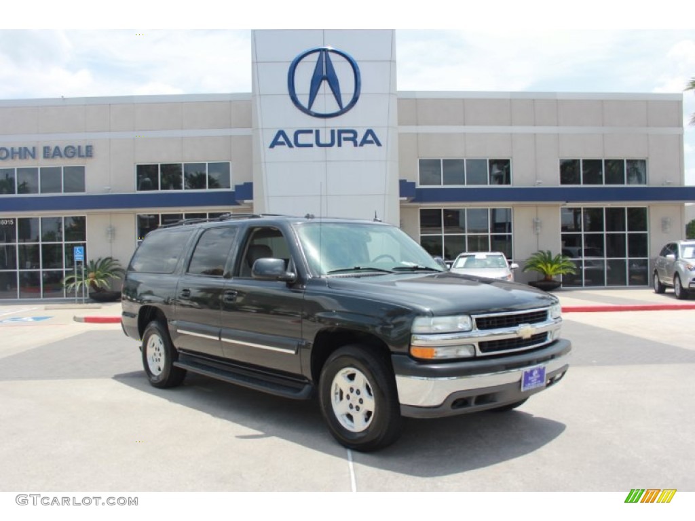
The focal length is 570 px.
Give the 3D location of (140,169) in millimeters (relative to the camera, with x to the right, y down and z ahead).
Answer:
(-8312, -3632, 22984)

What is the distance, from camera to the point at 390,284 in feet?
15.5

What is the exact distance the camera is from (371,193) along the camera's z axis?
19938 millimetres

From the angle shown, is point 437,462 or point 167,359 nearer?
point 437,462

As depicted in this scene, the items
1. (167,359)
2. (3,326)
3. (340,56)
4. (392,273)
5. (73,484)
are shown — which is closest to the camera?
(73,484)

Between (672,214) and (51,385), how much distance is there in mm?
24159

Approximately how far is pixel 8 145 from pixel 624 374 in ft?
78.3

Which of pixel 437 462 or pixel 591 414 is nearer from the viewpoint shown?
pixel 437 462

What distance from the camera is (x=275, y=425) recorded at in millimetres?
5316

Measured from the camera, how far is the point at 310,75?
65.0 ft

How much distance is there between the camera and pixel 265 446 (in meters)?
4.73

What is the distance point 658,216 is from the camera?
2372 cm

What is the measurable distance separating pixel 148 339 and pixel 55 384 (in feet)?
4.39

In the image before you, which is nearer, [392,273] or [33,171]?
[392,273]

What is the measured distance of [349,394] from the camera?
14.9 ft

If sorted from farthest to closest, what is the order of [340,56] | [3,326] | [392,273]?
[340,56]
[3,326]
[392,273]

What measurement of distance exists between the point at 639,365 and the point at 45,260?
72.4 ft

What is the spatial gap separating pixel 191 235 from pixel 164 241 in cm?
68

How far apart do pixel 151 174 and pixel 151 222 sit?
200 cm

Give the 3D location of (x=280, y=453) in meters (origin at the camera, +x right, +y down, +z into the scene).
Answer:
(-0.53, 1.53, 4.54)

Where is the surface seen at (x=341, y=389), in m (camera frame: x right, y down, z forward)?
(-0.05, 1.04, 4.60)

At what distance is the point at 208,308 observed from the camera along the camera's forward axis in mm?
5977

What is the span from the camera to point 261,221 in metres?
5.76
